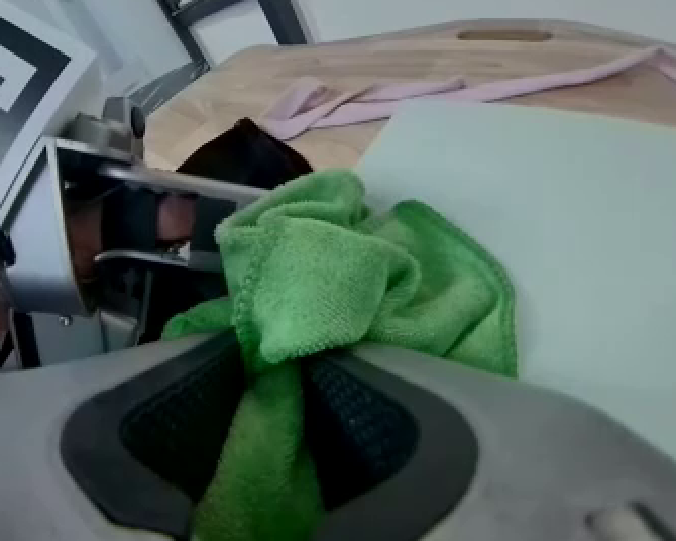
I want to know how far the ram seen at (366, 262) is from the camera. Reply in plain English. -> I can't find the ram in this picture.
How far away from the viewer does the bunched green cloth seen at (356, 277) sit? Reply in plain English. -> 0.103 metres from the camera.
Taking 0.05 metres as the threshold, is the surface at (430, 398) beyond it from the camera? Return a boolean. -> True
